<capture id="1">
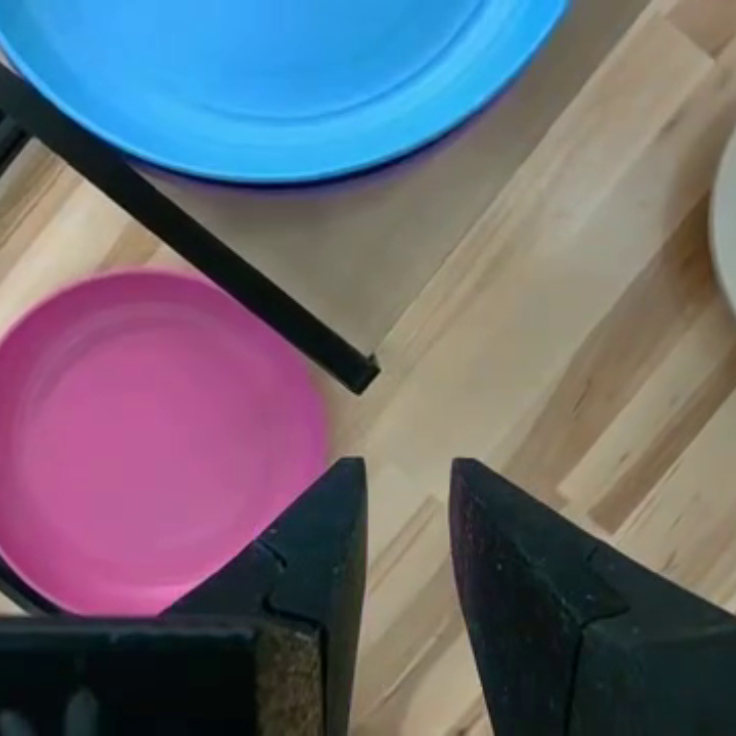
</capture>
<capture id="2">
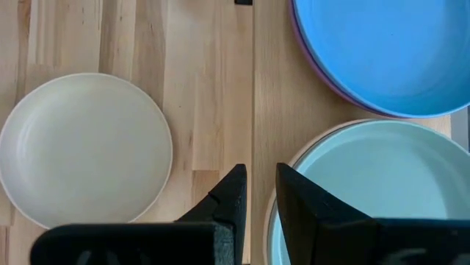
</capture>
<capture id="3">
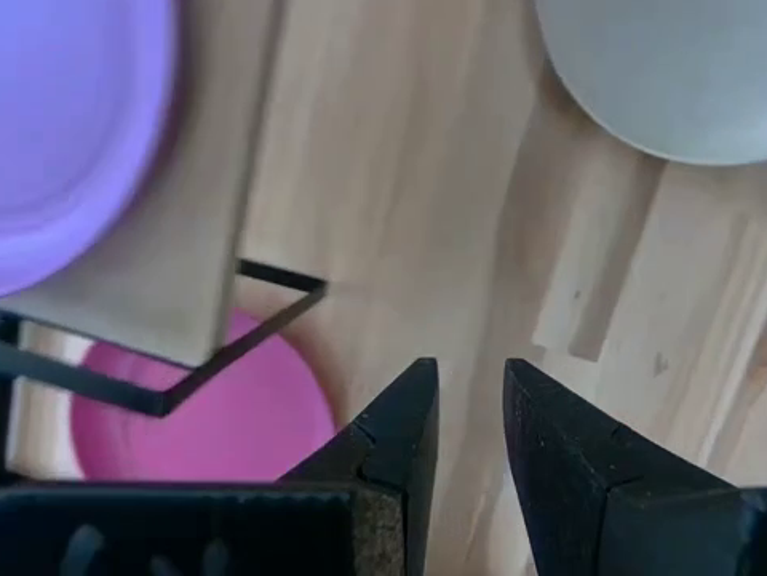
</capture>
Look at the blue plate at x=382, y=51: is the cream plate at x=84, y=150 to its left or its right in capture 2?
Left
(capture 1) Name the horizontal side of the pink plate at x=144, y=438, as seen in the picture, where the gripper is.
Right
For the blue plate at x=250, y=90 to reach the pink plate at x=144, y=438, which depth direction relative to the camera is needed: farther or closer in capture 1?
Farther
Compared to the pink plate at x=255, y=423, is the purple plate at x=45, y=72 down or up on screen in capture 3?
Up
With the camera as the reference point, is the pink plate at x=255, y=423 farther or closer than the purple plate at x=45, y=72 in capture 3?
Farther
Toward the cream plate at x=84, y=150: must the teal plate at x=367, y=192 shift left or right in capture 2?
Left
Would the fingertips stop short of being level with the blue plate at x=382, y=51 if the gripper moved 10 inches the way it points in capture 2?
No
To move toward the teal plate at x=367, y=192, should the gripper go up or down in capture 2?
Down
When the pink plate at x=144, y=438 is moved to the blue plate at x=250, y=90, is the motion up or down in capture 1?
Up
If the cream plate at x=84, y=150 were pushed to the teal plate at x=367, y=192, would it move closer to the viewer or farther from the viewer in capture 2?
Closer
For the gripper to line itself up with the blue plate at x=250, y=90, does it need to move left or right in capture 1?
Left
